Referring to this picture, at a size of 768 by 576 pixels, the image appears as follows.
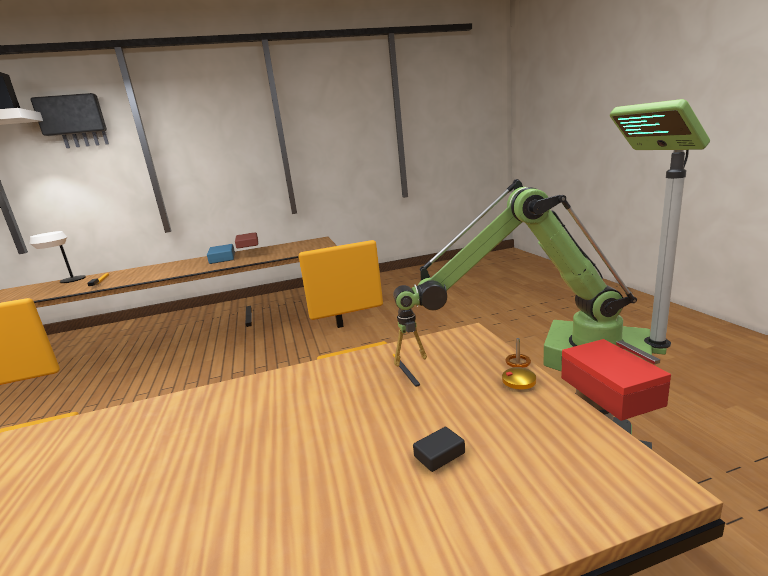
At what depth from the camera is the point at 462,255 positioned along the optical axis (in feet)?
5.110

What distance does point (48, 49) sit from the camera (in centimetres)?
402.2

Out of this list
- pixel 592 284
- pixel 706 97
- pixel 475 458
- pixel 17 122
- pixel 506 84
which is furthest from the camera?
pixel 506 84

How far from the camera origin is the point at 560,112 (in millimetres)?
4802

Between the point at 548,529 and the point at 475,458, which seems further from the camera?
the point at 475,458

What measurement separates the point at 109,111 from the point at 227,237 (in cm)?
170.0

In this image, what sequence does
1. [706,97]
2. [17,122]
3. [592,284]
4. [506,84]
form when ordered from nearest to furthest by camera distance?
1. [592,284]
2. [706,97]
3. [17,122]
4. [506,84]

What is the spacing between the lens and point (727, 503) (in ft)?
6.173

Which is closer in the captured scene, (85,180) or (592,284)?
(592,284)

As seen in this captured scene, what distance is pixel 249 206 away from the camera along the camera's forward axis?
5.085m

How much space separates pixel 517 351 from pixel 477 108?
4660 mm

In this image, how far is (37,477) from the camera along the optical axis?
136.9cm

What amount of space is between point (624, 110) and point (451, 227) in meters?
4.513

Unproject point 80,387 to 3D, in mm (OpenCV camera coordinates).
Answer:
(-2507, 822, 3553)

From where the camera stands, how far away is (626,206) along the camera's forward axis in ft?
13.710

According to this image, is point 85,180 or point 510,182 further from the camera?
point 510,182

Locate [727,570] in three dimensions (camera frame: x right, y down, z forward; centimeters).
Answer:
(128.7, 105.9, 161.2)

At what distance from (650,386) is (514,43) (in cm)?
529.4

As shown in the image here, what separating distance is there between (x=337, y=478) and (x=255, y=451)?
317 millimetres

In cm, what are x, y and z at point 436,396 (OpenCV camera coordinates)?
(19.0, 39.3, 155.8)

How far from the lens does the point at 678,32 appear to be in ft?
11.090

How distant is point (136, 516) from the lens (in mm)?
1172

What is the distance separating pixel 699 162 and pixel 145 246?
214.39 inches
